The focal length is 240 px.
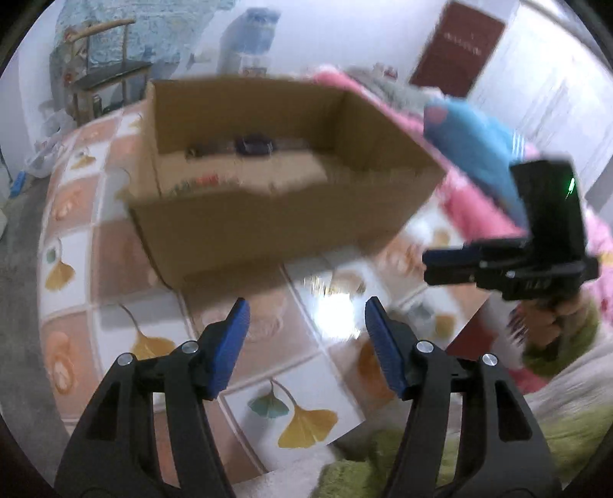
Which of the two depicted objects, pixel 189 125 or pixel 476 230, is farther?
pixel 476 230

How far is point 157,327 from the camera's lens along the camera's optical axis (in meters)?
0.16

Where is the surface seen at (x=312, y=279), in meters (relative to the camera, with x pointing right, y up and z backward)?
(0.004, -0.035, -0.231)

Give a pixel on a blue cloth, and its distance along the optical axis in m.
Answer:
(474, 141), 0.437 m

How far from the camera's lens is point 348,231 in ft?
0.77

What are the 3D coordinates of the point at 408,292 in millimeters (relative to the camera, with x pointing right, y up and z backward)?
(119, -57, -256)

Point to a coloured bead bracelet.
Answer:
[199,182]

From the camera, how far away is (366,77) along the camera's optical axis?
0.63 metres

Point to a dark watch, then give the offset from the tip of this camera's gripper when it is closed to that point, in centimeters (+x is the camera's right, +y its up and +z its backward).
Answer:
[255, 145], offset (-7.6, 17.6, -18.0)

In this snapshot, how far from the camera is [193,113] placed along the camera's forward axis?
0.25 meters

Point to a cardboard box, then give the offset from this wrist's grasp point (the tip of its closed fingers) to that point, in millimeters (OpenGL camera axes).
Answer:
(268, 226), offset (-27, 47, -30)

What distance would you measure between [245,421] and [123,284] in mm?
159

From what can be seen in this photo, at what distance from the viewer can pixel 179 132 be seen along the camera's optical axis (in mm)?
259

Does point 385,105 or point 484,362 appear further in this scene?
point 385,105

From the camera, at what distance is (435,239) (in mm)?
324

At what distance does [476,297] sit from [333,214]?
0.28 m

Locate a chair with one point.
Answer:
[103, 73]

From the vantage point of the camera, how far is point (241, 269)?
200mm

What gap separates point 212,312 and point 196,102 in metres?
0.26

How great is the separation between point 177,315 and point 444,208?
470mm

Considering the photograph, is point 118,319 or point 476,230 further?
point 476,230

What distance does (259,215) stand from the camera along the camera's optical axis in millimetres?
146
